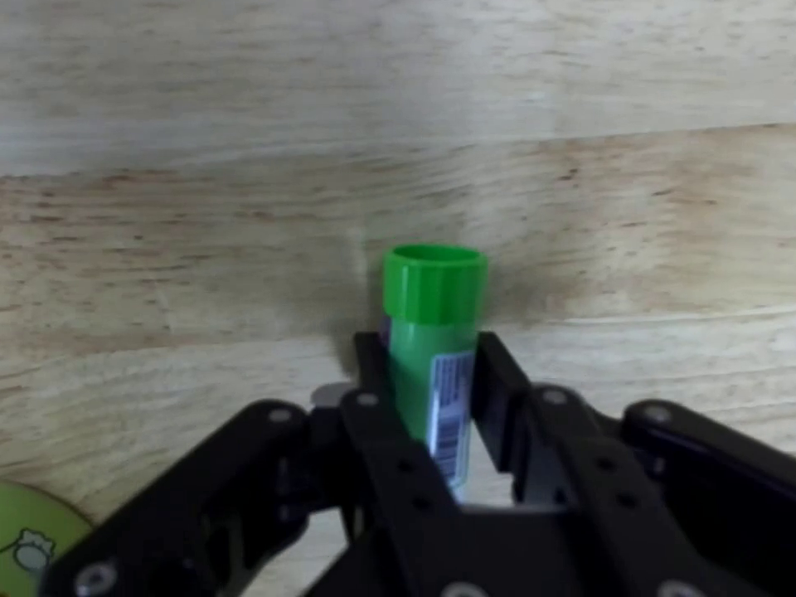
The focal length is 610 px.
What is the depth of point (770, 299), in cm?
17.8
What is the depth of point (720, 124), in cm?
16.2
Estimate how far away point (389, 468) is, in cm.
9.7
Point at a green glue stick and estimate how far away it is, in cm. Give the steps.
Position in the image: (435, 274)
Opposite edges: (389, 365), (472, 374)
Apparent size = sqrt((472 - 389)^2 + (374 - 365)^2) = 83 px
Real size ≈ 2.1 cm
Distance = focal length * real size / apparent size = 610 * 2.1 / 83 = 15.4 cm
